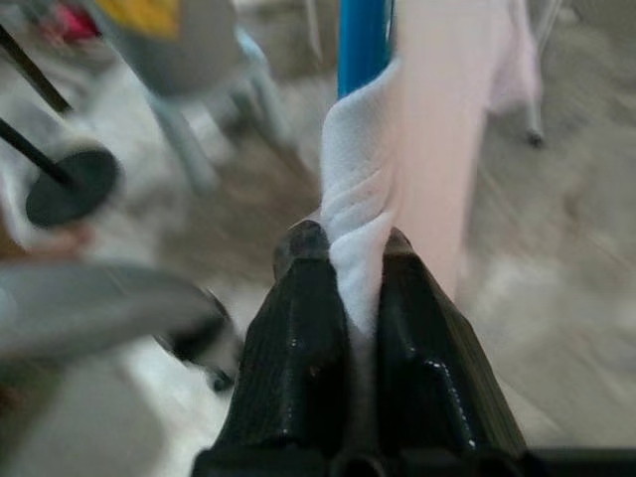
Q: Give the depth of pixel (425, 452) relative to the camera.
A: 6.2 cm
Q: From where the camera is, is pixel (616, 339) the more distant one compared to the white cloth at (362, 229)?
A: Yes
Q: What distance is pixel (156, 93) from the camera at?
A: 89.5 cm
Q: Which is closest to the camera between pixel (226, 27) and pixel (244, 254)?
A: Pixel (226, 27)
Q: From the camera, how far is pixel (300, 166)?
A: 111.5 cm
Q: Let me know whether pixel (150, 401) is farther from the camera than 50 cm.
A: Yes
